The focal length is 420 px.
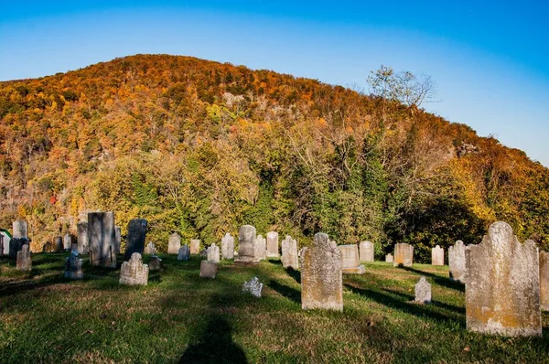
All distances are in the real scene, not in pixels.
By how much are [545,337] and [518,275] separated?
964 mm

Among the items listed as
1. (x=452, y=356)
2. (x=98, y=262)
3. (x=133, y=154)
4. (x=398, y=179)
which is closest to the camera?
(x=452, y=356)

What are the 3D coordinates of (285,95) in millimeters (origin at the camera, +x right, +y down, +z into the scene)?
(2150, -16254, 78562)

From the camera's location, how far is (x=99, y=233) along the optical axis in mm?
15891

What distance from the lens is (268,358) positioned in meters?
5.43

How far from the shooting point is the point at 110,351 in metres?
5.51

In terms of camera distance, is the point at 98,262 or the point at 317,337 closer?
the point at 317,337

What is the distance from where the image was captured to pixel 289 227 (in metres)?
34.2

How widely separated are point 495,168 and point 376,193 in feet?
58.3

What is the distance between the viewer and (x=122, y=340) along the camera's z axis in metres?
5.95

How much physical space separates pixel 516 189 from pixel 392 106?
41.0 ft

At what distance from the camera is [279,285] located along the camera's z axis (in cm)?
1248

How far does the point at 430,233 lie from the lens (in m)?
31.2

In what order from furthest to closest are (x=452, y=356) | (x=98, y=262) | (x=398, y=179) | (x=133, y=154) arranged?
(x=133, y=154)
(x=398, y=179)
(x=98, y=262)
(x=452, y=356)

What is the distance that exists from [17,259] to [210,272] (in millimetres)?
7121

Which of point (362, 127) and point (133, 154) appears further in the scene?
point (133, 154)

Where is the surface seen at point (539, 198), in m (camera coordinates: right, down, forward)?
(19.40, 1.24, 30.61)

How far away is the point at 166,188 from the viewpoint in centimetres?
4334

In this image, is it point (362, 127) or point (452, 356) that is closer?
point (452, 356)

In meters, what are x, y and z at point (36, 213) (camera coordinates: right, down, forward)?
(-33.24, 4.40, 58.28)

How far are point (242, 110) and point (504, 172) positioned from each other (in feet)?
145

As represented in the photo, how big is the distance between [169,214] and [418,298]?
104 ft

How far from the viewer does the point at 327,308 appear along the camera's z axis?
328 inches
